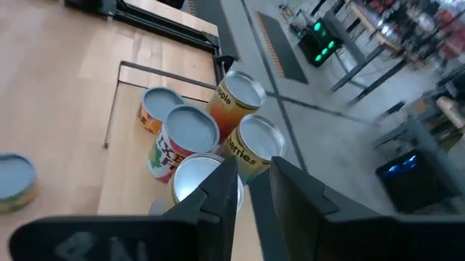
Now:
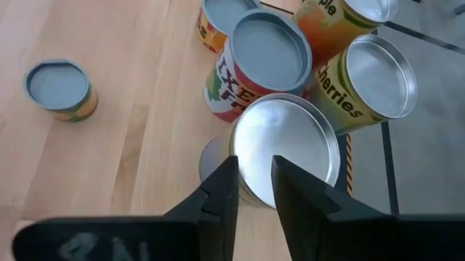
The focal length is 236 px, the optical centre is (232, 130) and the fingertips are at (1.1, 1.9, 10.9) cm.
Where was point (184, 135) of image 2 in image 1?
[133, 199]
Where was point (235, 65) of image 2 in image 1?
[170, 139]
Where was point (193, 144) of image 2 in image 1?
[141, 206]
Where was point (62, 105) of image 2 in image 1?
[5, 194]
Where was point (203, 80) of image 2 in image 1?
[145, 155]
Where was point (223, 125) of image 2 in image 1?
[163, 186]
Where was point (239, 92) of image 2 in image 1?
[175, 157]
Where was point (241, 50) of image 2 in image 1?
[173, 130]
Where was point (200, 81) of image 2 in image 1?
[143, 156]
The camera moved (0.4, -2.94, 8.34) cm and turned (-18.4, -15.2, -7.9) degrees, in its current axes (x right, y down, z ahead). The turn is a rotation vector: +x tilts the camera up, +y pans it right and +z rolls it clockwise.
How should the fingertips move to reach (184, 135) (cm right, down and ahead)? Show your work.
In image 1: (133, 199)
Lens distortion: small
Without the rotation = (133, 199) rotated by (18.4, 15.2, 7.9) degrees = (200, 110)
Disparity in y = 110 - 135 = -25 px
Pixels from centre = 110 - 130 = -20 px
Depth = (focal length * move down - pixels from centre * move ahead) / disparity = (236 * (-2.94) - (-20) * 8.34) / (-25) = (-693.84 - (-166.8)) / (-25) = -527.04 / (-25) = 21.1 cm
Right of the camera = (x - centre x) * depth / focal length = (184 - 232) * 21.1 / 236 = -4.3 cm
Down from the camera = (y - centre y) * depth / focal length = (135 - 130) * 21.1 / 236 = 0.4 cm
Offset = (right, down, depth) - fingertips = (-4.3, 0.4, 21.1) - (1.1, 1.9, 10.9) = (-5.4, -1.5, 10.2) cm
Between the fingers? no
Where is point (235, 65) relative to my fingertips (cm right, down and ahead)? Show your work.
In image 1: (170, 139)
Lens distortion: small
Without the rotation = (170, 139) rotated by (18.4, 15.2, 7.9) degrees = (238, 58)
Disparity in y = 58 - 65 = -7 px, too small to triangulate
Depth by eye ≈ 15.6 cm
Right of the camera = (x - centre x) * depth / focal length = (235 - 232) * 15.6 / 236 = 0.2 cm
Down from the camera = (y - centre y) * depth / focal length = (65 - 130) * 15.6 / 236 = -4.3 cm
Offset = (right, down, depth) - fingertips = (0.2, -4.3, 15.6) - (1.1, 1.9, 10.9) = (-0.9, -6.2, 4.7) cm
Between the fingers? no
